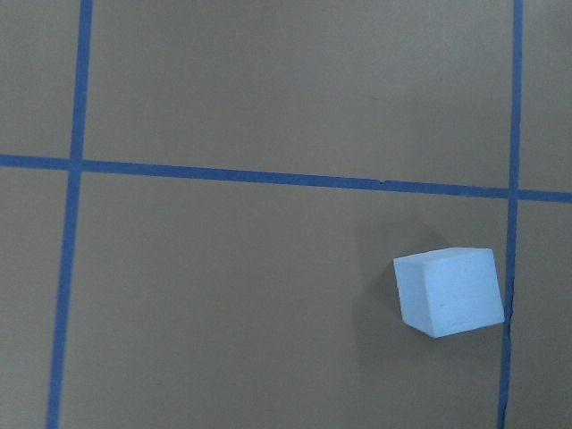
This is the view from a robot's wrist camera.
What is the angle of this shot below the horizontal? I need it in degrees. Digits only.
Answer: 82
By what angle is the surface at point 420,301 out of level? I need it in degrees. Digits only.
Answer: 89
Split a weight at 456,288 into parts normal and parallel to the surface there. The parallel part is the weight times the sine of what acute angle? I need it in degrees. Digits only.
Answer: 5
